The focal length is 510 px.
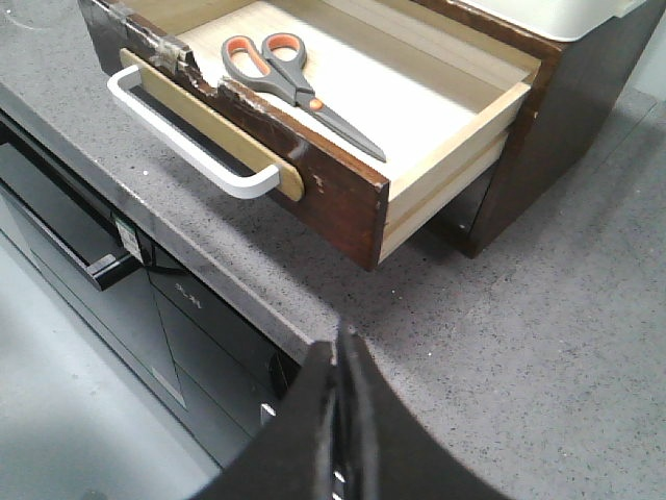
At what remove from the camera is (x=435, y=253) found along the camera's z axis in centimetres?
48.3

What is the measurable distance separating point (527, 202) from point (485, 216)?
3.82 inches

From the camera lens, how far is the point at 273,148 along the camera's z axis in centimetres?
31.9

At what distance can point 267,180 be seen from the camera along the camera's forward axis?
32.0 cm

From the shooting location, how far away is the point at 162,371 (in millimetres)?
974

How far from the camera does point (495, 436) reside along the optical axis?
0.371 meters

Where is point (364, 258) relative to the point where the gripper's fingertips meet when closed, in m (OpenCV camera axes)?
(0.019, -0.019, 0.201)

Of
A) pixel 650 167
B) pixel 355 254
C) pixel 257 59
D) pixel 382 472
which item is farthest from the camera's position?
pixel 650 167

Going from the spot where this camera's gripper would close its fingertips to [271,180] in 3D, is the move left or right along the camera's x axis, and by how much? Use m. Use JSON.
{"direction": "left", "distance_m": 0.040}

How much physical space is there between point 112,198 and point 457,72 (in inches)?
15.06

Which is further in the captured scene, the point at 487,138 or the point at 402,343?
the point at 402,343

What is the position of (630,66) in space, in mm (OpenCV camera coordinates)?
(295, -168, 508)

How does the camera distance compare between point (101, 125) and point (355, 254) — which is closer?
point (355, 254)

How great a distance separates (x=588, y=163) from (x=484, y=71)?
0.234 m

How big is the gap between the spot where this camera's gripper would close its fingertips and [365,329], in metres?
0.310

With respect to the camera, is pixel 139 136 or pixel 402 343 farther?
pixel 139 136

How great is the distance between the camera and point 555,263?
48.8cm

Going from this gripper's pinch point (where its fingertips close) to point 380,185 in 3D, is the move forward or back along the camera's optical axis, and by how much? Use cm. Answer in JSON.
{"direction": "forward", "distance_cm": 15.0}

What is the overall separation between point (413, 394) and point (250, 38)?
1.153 feet

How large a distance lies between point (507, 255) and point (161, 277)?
417 millimetres

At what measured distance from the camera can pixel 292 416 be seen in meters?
0.081

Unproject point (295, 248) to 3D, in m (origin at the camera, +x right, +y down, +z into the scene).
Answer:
(-0.032, 0.010, 0.475)

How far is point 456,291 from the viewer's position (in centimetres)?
45.6

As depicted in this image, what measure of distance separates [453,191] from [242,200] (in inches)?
9.02

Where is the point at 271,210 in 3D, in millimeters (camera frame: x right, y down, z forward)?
(-58, -27, 504)

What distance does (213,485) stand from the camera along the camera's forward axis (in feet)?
0.210

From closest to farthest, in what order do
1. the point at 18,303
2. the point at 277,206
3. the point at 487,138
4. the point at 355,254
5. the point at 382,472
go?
the point at 382,472 → the point at 355,254 → the point at 487,138 → the point at 277,206 → the point at 18,303
